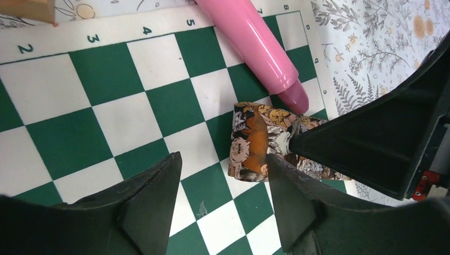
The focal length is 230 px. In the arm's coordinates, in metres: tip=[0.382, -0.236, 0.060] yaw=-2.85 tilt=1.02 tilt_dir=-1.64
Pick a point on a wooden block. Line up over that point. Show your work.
Wooden block: pixel (33, 13)
Spot straight below the gripper: (196, 155)
Offset right in the picture ≈ -0.106 m
Offset up in the picture ≈ 0.085 m
Picture right, in the arm's axes = (cos(yaw), sin(yaw)) = (cos(-2.85), sin(-2.85)) = (-0.958, -0.287)
Picture up, in the arm's axes = (-sin(yaw), cos(yaw)) = (0.287, -0.958)
Move = offset right · picture right + offset up · picture up = -0.106 · (-0.958, -0.287) + 0.085 · (0.287, -0.958) = (0.126, -0.051) m
Target = tip + move = (0.382, -0.236) + (0.126, -0.051) = (0.508, -0.287) m
Distance to move = √(0.126² + (-0.051)²) = 0.136 m
Lined up to begin with (within 0.02 m)? 0.136 ≥ 0.02, so no
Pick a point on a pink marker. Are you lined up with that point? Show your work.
Pink marker: pixel (236, 18)
Spot straight below the gripper: (196, 155)
Offset right in the picture ≈ 0.019 m
Offset up in the picture ≈ 0.104 m
Picture right, in the arm's axes = (cos(yaw), sin(yaw)) = (cos(-2.85), sin(-2.85)) = (-0.958, -0.287)
Picture up, in the arm's axes = (-sin(yaw), cos(yaw)) = (0.287, -0.958)
Move = offset right · picture right + offset up · picture up = 0.019 · (-0.958, -0.287) + 0.104 · (0.287, -0.958) = (0.012, -0.105) m
Target = tip + move = (0.382, -0.236) + (0.012, -0.105) = (0.394, -0.341) m
Distance to move = √(0.012² + (-0.105)²) = 0.106 m
Lined up (within 0.02 m)? 0.106 ≥ 0.02, so no
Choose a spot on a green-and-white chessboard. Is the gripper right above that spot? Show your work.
Green-and-white chessboard: pixel (124, 85)
Spot straight below the gripper: (196, 155)
Offset right in the picture ≈ -0.057 m
Offset up in the picture ≈ 0.051 m
Picture right, in the arm's axes = (cos(yaw), sin(yaw)) = (cos(-2.85), sin(-2.85)) = (-0.958, -0.287)
Picture up, in the arm's axes = (-sin(yaw), cos(yaw)) = (0.287, -0.958)
Move = offset right · picture right + offset up · picture up = -0.057 · (-0.958, -0.287) + 0.051 · (0.287, -0.958) = (0.069, -0.032) m
Target = tip + move = (0.382, -0.236) + (0.069, -0.032) = (0.451, -0.268) m
Distance to move = √(0.069² + (-0.032)²) = 0.076 m
Lined up (within 0.02 m)? 0.076 ≥ 0.02, so no
